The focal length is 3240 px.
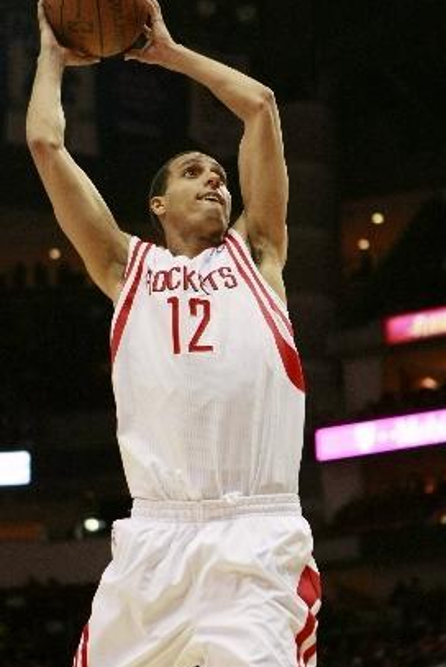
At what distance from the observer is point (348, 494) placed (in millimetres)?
53060

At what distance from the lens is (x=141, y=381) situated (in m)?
9.69

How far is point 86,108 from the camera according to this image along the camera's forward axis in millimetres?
43297

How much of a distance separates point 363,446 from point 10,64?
35.8 feet

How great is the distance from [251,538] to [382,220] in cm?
5193

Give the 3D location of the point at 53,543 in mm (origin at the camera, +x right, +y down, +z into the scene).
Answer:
(-2593, 3207, 49473)

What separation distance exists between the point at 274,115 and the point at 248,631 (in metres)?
2.00

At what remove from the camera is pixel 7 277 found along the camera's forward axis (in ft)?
192

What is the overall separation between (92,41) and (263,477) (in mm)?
1649

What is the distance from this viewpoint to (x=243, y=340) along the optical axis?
9.64m

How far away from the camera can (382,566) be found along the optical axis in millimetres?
48369

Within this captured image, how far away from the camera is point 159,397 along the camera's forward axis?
9.57m

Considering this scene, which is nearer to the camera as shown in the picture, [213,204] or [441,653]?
[213,204]

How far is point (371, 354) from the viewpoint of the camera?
5566 cm

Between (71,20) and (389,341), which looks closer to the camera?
(71,20)

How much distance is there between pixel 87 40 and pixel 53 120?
0.31 m

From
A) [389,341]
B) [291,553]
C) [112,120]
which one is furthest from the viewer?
[389,341]

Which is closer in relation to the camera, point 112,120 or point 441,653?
point 441,653

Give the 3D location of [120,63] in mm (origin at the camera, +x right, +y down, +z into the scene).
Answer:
(-1415, -3735, 44735)

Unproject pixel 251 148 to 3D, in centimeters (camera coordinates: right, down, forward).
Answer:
(9, -59, 1026)

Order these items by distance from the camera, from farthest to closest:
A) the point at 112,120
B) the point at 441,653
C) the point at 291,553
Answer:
the point at 112,120, the point at 441,653, the point at 291,553

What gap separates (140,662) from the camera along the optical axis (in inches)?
366

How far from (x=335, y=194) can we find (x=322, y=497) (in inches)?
312
